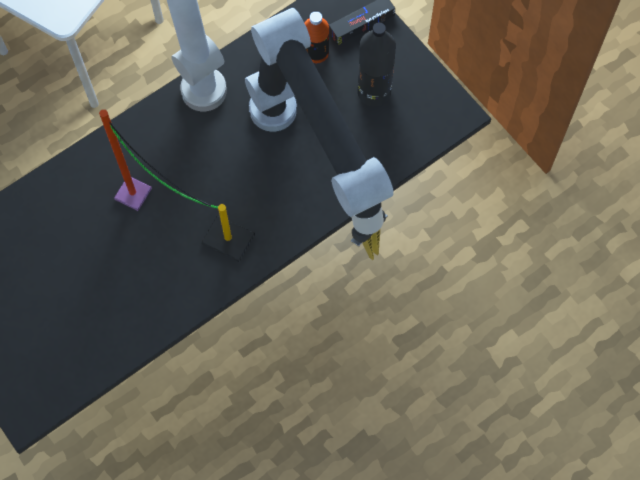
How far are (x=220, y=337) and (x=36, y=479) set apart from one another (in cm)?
68.7

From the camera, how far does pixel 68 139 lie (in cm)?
396.3

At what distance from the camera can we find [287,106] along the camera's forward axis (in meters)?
3.08

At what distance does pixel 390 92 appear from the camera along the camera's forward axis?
3.10m

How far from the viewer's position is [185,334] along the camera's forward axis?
9.508 ft

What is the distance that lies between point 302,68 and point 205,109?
577mm

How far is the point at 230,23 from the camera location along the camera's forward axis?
412.3 cm

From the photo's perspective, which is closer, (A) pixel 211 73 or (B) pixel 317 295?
(A) pixel 211 73

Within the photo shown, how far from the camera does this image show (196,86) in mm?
3039

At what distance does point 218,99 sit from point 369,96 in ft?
1.27

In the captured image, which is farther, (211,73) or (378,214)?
(211,73)

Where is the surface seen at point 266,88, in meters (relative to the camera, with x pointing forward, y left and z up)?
(2.904, 0.129, 0.366)

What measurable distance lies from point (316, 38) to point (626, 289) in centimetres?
137.3

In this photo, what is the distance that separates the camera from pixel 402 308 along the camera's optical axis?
12.278ft

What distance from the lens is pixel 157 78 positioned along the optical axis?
4046mm

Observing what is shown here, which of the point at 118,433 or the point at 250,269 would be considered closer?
the point at 250,269

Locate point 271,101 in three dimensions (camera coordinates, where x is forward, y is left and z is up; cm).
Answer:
(296.1, 11.9, 34.1)
